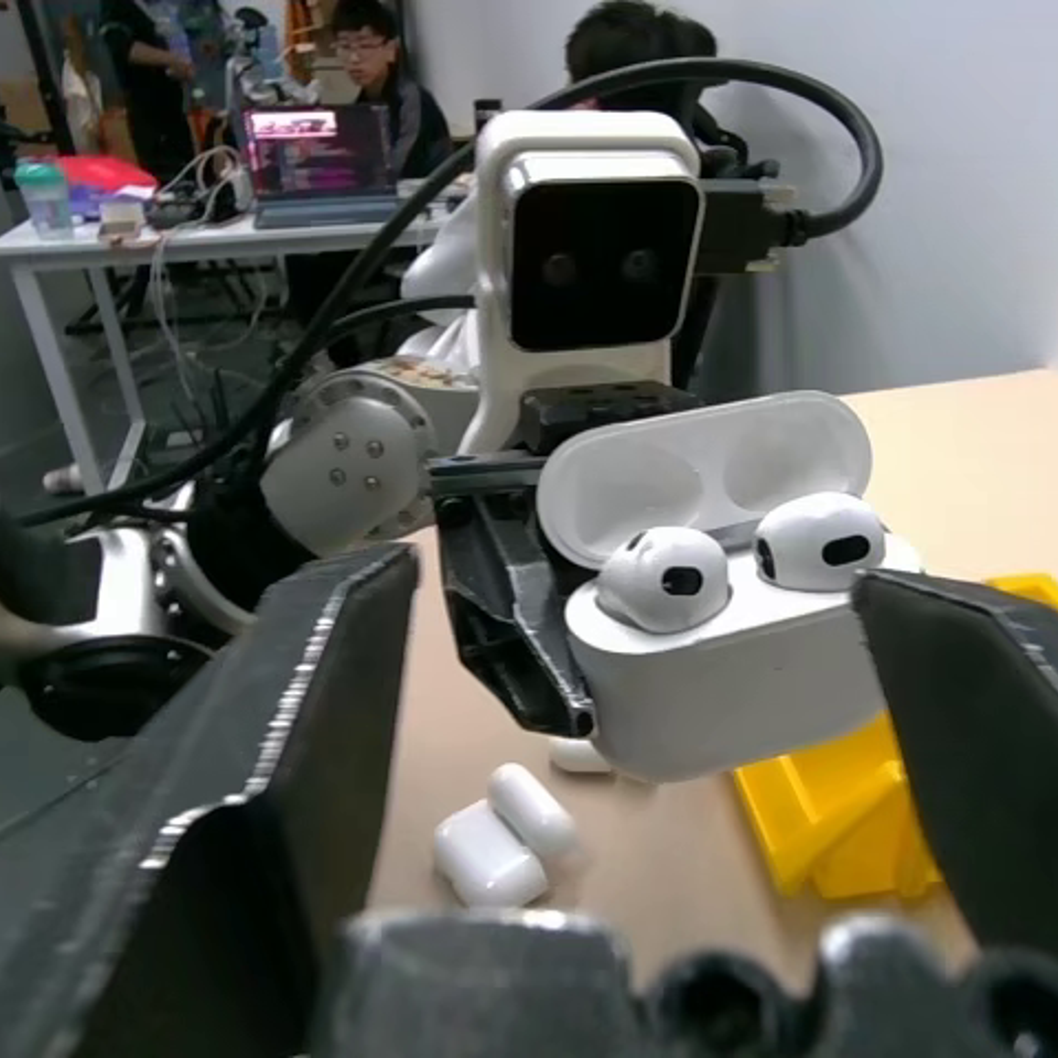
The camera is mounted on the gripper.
Roughly how far is the white case located at column 772, row 677 from the earbud located at column 664, row 583 in the actual scene? Use meters.
The distance is about 0.022m.
I'd like to know the width of the earbud located at column 664, row 583. Use meters.
Roughly 0.018m.
In this picture, how far from the camera is the earbud located at column 664, row 583? Use meters.
The camera is 0.119m from the earbud located at column 664, row 583.
